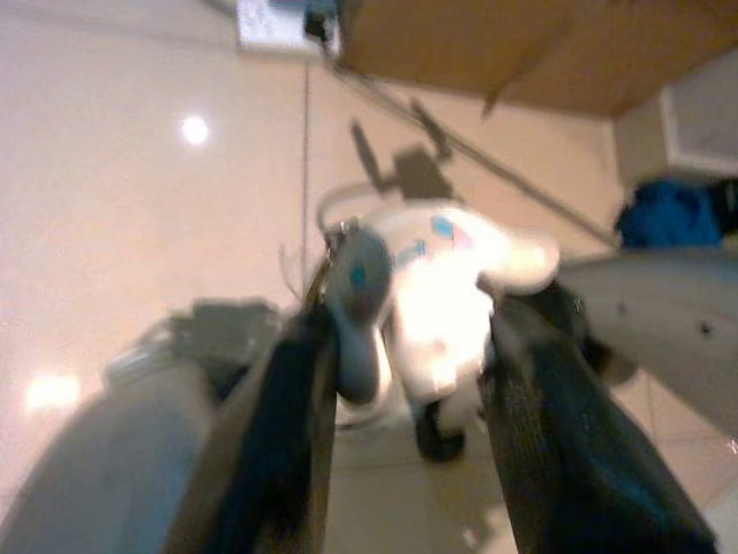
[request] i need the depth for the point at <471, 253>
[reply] 91 millimetres
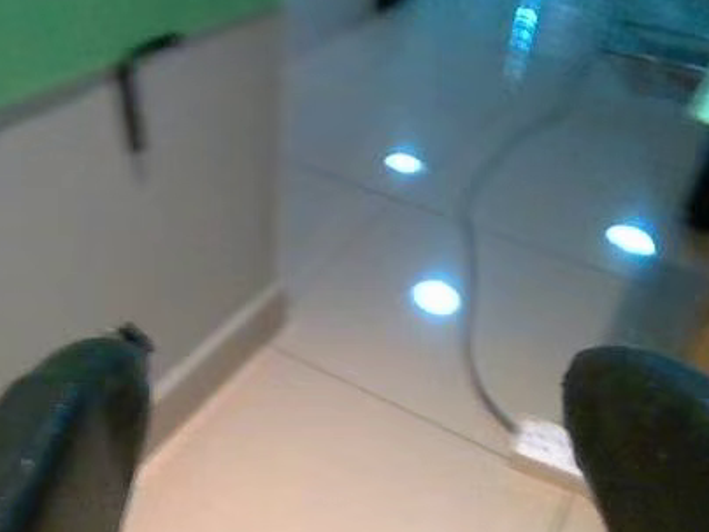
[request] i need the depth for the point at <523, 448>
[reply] 1010 millimetres
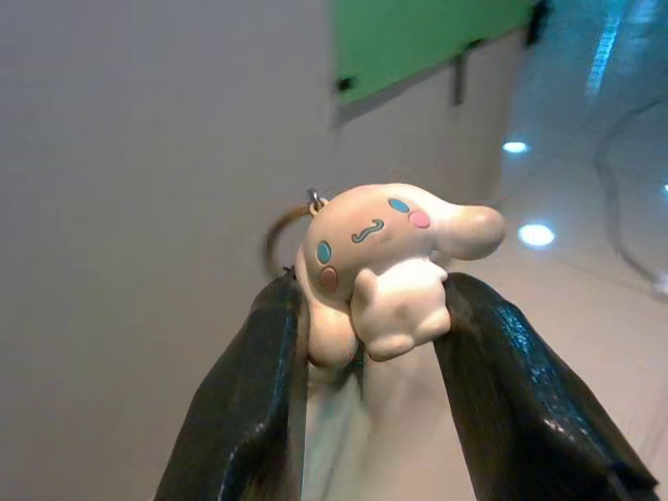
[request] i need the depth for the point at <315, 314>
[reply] 95 millimetres
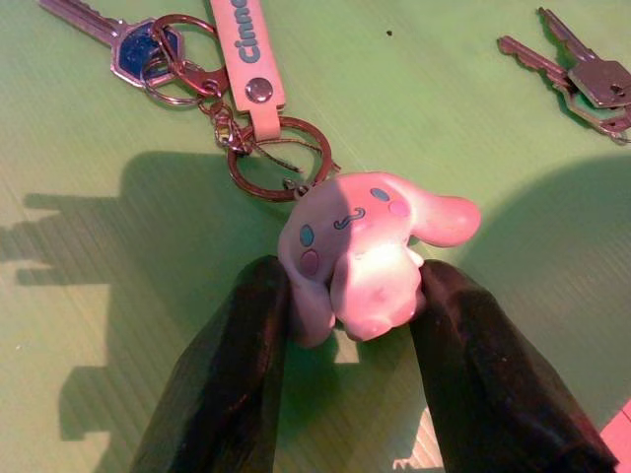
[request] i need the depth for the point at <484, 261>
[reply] 120 millimetres
